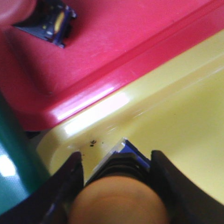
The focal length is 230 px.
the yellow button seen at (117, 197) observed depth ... 7.6cm
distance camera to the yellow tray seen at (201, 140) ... 18.3cm
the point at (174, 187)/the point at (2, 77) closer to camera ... the point at (174, 187)
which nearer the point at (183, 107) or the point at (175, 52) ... the point at (175, 52)
